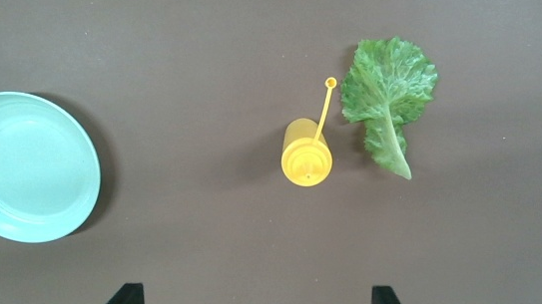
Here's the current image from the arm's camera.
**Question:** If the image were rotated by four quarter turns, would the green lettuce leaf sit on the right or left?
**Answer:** Right

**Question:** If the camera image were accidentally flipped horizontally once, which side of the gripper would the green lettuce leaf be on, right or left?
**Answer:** Left

